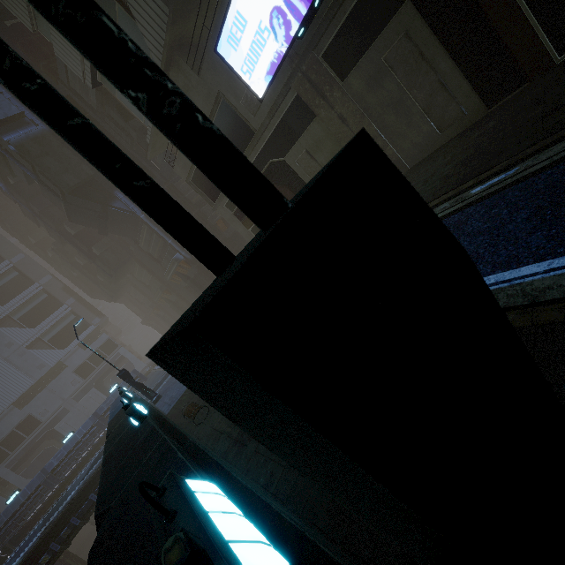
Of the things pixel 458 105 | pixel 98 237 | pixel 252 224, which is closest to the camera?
pixel 458 105

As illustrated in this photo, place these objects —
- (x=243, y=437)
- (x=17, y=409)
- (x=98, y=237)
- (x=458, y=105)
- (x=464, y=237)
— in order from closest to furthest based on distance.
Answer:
(x=464, y=237) < (x=243, y=437) < (x=458, y=105) < (x=98, y=237) < (x=17, y=409)

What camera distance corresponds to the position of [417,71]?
32.1 ft

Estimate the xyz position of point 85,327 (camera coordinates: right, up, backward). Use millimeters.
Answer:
(-37585, -8660, -53812)

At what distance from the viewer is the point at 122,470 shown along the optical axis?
4.36 m

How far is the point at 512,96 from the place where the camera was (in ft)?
29.5

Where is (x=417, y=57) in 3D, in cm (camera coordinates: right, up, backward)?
(454, 758, -953)

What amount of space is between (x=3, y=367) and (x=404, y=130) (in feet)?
213

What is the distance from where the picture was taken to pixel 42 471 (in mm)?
27844

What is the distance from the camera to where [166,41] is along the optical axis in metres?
13.3

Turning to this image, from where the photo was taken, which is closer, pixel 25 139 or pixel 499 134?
pixel 499 134

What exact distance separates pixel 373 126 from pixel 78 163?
90.1 ft

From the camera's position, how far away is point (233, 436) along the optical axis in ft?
22.7

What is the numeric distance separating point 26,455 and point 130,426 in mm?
58780

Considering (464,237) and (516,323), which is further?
(464,237)

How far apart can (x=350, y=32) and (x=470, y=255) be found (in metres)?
9.88

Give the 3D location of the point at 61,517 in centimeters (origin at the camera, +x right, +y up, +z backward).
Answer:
(-1326, -1411, -1694)

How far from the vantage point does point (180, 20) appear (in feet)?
42.4

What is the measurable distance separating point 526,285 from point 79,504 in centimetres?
2520

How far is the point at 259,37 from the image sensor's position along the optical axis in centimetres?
1145

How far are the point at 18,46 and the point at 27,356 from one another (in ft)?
150

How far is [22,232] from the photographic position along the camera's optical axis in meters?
52.1

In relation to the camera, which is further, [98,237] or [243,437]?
[98,237]
